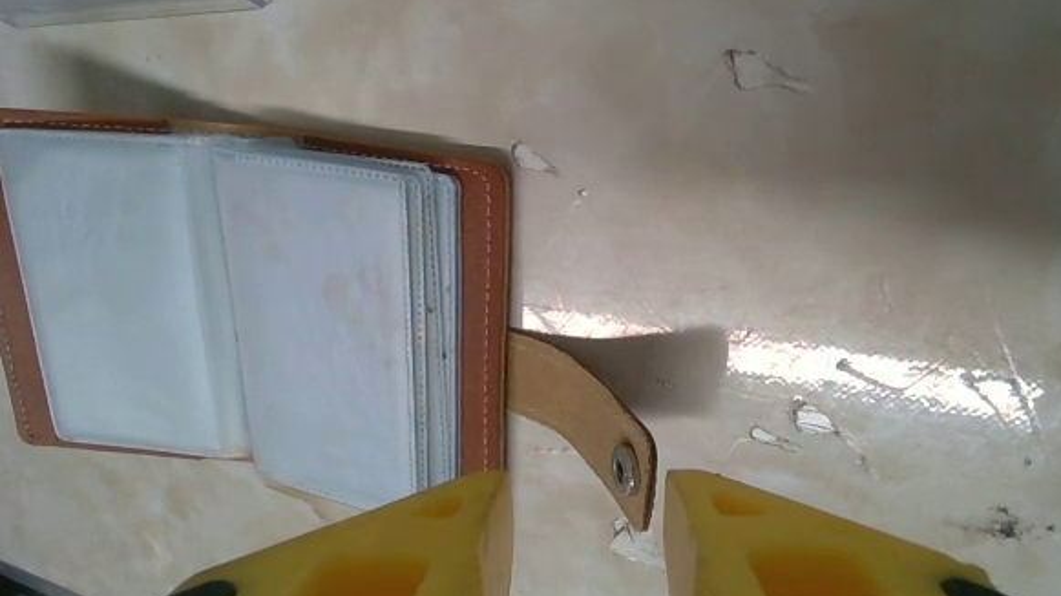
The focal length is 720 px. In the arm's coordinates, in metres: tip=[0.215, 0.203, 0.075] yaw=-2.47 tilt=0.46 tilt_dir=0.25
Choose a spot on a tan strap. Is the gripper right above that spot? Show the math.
Tan strap: at (554, 390)
Going straight down, the gripper lands at: (717, 322)
Offset right in the picture ≈ -0.037 m
Offset up in the picture ≈ -0.021 m
Picture right, in the arm's axes = (cos(yaw), sin(yaw)) = (cos(-2.47), sin(-2.47)) = (-0.783, -0.622)
Picture up, in the arm's axes = (-sin(yaw), cos(yaw)) = (0.622, -0.783)
Move = offset right · picture right + offset up · picture up = -0.037 · (-0.783, -0.622) + (-0.021) · (0.622, -0.783) = (0.016, 0.039) m
New position = tip + move = (0.215, 0.203) + (0.016, 0.039) = (0.231, 0.242) m
Length of the move = √(0.016² + 0.039²) = 0.042 m
Lined up (within 0.02 m)? 0.042 ≥ 0.02, so no
